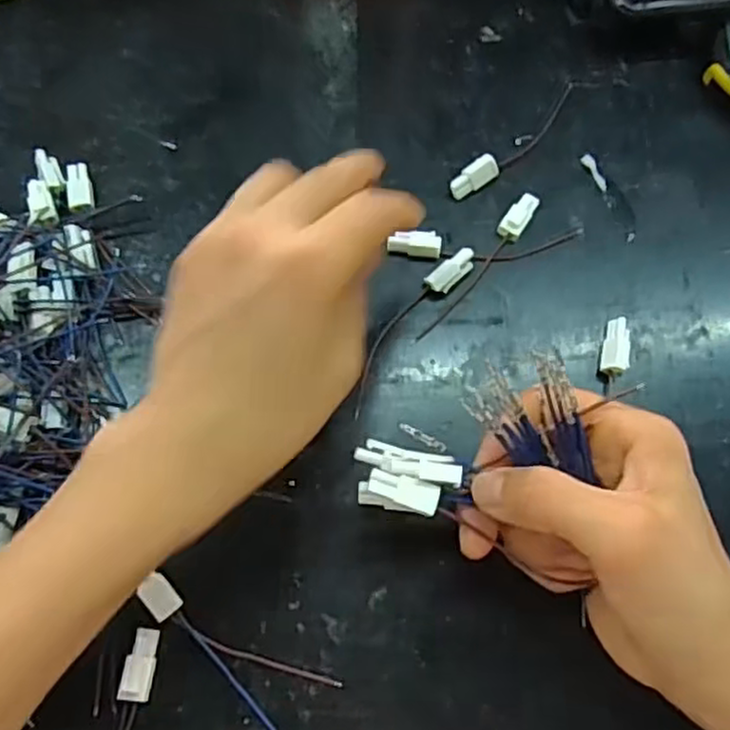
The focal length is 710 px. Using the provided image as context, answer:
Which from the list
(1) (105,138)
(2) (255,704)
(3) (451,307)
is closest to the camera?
(2) (255,704)

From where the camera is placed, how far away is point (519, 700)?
27.7cm

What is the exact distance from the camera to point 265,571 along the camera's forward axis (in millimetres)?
293

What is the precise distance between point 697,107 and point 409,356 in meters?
0.212

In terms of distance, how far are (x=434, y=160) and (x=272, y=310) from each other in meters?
0.178

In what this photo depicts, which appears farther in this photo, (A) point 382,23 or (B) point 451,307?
(A) point 382,23

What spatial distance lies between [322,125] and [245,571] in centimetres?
22.1

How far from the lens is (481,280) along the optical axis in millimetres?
333

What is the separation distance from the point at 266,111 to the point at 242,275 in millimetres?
187

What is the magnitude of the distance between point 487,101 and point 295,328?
0.705 feet

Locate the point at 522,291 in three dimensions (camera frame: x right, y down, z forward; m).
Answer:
(0.074, -0.035, 0.331)

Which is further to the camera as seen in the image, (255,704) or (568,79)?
(568,79)

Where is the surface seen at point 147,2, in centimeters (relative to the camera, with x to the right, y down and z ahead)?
(-12.4, -20.7, 39.8)

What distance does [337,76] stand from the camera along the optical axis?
0.375 metres

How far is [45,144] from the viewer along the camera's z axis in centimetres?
35.5

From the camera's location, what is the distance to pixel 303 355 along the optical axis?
0.740 ft

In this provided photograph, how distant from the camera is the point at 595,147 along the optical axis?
35.7 cm

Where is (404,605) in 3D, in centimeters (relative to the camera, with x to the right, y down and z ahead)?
(1.6, 9.5, 28.8)

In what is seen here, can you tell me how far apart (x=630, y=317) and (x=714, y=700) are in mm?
163

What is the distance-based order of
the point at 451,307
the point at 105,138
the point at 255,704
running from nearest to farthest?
the point at 255,704, the point at 451,307, the point at 105,138

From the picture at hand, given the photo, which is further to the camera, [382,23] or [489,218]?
[382,23]

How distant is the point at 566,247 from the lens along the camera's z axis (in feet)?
1.112

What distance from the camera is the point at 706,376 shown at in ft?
1.045
